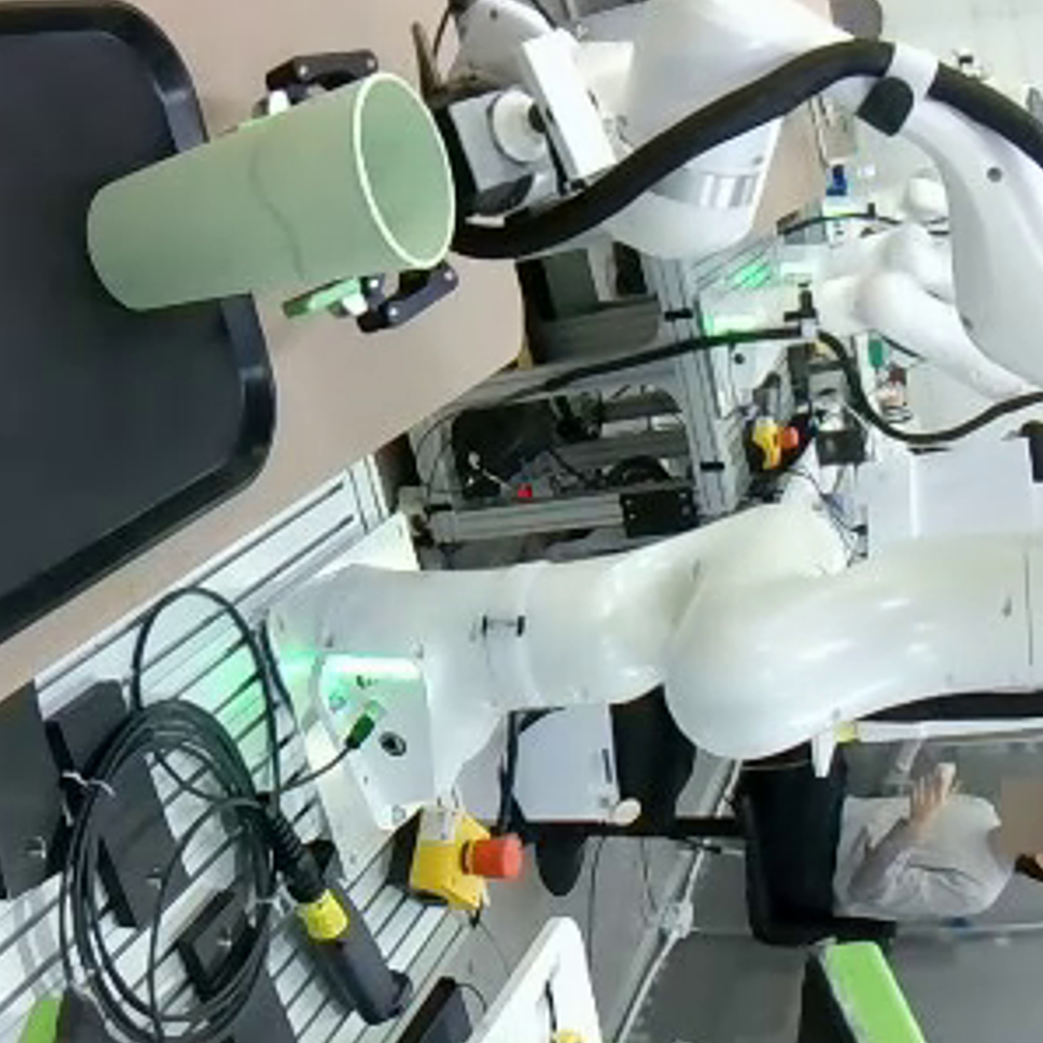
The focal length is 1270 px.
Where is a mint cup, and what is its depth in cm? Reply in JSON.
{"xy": [327, 190], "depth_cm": 50.5}
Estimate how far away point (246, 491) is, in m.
0.687
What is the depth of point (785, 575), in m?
0.813
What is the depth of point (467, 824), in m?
1.121
